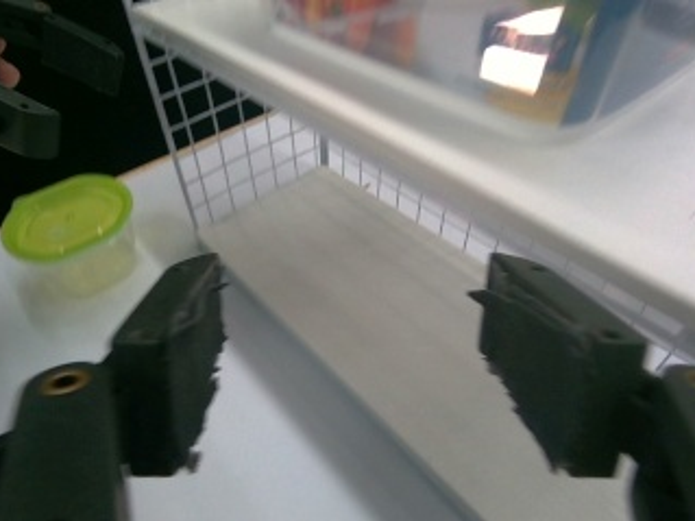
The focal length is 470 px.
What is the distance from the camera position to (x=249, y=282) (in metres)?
0.381

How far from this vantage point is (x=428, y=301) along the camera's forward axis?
0.360 metres

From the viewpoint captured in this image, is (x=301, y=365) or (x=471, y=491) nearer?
(x=471, y=491)

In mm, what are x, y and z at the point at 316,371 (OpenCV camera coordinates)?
(-22, 79, 334)

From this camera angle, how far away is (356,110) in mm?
188

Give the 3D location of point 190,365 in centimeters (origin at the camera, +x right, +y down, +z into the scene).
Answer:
(-2.6, 1.7, 7.6)

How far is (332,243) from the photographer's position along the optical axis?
1.346ft

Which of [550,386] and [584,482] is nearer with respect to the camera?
[550,386]

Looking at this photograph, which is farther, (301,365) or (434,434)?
(301,365)

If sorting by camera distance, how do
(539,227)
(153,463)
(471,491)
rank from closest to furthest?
(153,463)
(539,227)
(471,491)

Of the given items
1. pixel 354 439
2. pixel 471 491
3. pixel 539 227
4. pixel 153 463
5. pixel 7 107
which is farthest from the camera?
pixel 354 439

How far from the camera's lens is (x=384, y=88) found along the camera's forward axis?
0.206 metres

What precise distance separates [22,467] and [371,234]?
375 mm

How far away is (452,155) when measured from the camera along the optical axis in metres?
0.164

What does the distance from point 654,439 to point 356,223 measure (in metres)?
0.365

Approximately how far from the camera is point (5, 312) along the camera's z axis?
376 mm

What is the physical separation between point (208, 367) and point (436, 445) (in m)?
0.228

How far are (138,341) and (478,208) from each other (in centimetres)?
11.5

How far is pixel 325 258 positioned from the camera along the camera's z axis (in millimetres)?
397

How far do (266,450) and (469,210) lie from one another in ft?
0.705

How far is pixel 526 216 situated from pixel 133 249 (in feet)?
1.211

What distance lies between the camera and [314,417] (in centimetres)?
30.9

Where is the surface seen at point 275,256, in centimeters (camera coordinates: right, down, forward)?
(-6.2, -0.4, 40.2)
